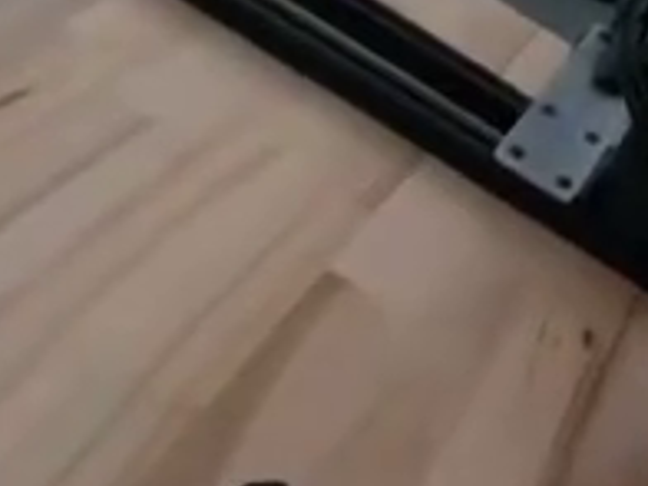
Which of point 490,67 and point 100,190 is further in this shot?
point 490,67

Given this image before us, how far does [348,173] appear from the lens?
580mm

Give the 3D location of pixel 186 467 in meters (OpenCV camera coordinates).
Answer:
(-0.053, 0.089, 0.431)

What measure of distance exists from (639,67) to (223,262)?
0.228 metres

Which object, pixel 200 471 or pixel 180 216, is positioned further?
pixel 180 216

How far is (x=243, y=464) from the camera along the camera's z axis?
438mm

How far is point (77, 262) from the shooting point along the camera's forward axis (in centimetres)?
48.8

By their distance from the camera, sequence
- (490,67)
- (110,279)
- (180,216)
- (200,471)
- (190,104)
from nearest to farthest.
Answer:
(200,471) < (110,279) < (180,216) < (190,104) < (490,67)

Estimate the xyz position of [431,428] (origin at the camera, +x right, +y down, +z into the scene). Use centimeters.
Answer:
(4.8, 8.3, 47.5)

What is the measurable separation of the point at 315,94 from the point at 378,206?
8.6cm

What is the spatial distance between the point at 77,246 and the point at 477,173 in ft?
0.733

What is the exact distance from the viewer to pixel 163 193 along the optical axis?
0.531m

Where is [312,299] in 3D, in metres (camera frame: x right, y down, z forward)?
(-0.004, 0.027, 0.511)

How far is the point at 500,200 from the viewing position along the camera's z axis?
60.0cm

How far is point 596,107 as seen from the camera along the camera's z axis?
25.39 inches

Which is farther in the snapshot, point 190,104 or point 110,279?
point 190,104

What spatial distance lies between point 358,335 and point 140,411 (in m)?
0.109

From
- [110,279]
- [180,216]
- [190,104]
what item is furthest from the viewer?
[190,104]

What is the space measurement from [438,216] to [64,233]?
19.0 centimetres

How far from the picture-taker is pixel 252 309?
1.630 feet

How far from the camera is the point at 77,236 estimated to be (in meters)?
0.499

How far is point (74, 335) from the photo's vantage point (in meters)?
0.461

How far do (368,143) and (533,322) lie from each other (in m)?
0.138
